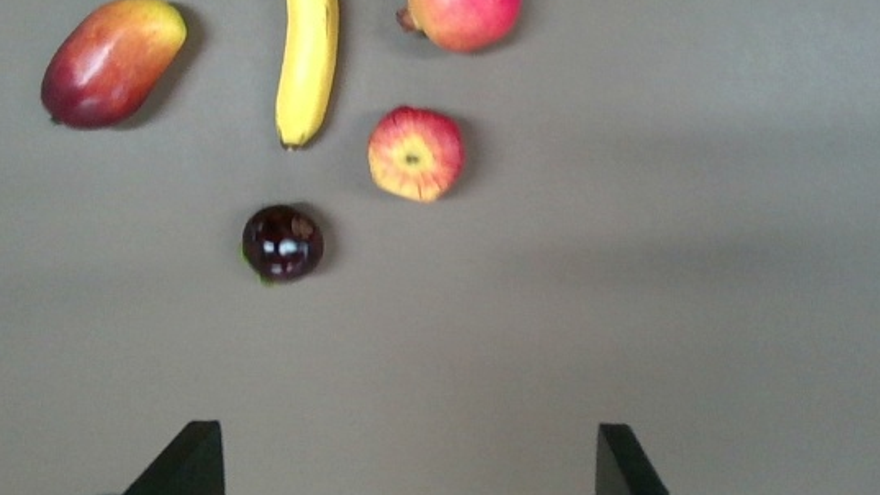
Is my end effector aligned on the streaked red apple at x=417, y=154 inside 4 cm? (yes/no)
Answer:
No.
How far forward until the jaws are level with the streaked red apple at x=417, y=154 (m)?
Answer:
0.282 m.
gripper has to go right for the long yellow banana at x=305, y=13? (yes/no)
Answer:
No.
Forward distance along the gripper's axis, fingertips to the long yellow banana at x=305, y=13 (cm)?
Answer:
30.3 cm.
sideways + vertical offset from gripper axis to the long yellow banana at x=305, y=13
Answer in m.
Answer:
0.092 m left, 0.181 m up.
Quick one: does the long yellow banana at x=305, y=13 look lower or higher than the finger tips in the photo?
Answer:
Higher.
